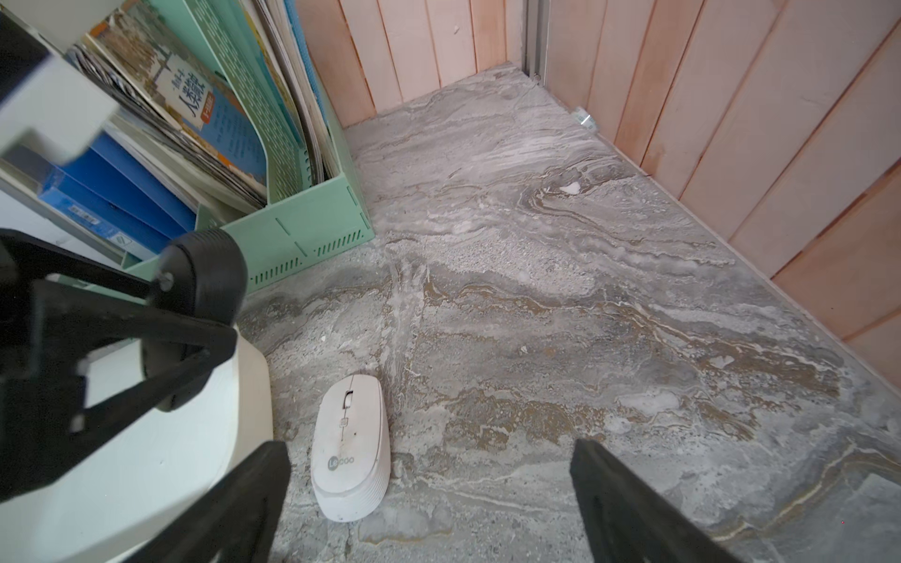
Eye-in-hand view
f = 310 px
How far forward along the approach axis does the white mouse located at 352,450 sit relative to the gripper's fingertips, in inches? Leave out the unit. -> 3.7
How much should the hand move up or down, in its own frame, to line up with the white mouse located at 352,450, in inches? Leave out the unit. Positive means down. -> 4.9
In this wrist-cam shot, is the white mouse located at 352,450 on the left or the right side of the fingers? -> left
